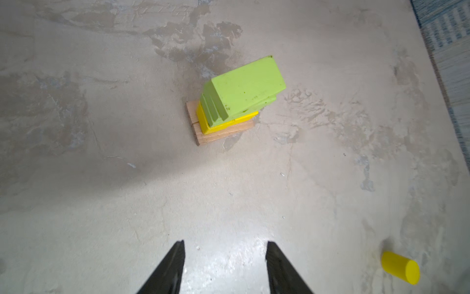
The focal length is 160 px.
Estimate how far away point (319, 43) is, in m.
0.287
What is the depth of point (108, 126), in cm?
17.8
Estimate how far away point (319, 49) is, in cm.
28.5
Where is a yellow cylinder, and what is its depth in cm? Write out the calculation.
Pixel: (400, 266)
Edge pixels: (396, 276), (405, 257)
Span in the image = sqrt((405 - 396)**2 + (276 - 257)**2) = 21 px
Real span ~ 3.0 cm
Depth = focal length * real span / span in the image = 160 * 3.0 / 21 = 22.9 cm
